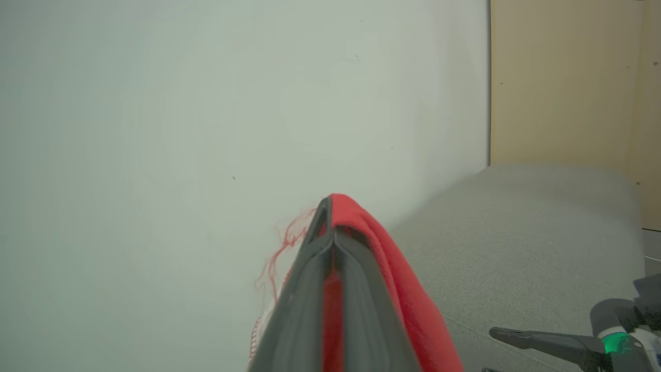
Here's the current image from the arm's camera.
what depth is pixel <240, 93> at 53.1 centimetres
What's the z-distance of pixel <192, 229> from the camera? 53.9 centimetres
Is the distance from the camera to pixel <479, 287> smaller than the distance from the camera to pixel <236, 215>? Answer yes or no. yes
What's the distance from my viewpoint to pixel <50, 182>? 37.4 centimetres
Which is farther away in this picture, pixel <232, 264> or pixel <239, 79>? pixel <232, 264>
